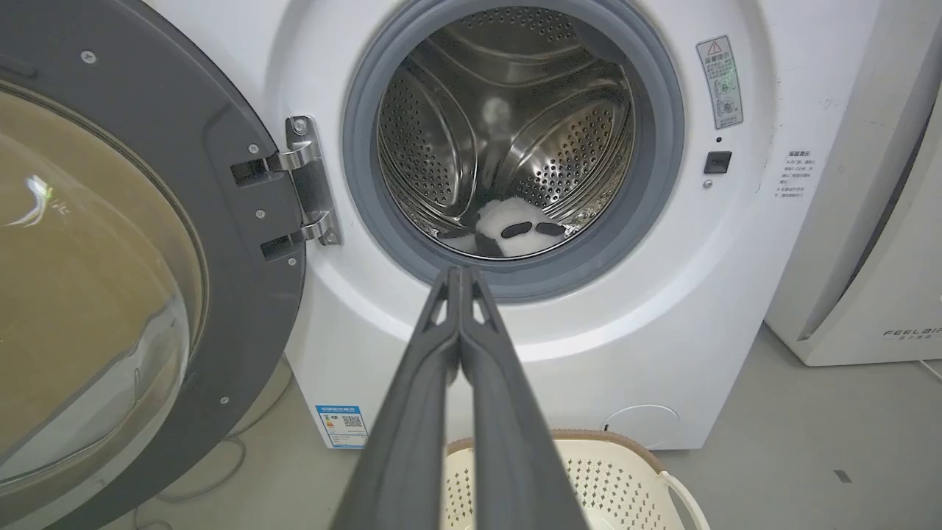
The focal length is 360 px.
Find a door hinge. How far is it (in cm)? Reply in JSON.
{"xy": [299, 160], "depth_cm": 34.5}
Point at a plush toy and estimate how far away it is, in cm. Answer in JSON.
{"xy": [515, 230], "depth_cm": 57.6}
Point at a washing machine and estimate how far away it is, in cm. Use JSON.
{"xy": [260, 148], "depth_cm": 30.6}
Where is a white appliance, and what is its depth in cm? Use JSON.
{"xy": [855, 311], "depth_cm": 59.7}
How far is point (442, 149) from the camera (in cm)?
74.6
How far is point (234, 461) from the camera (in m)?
0.62
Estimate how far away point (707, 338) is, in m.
0.43
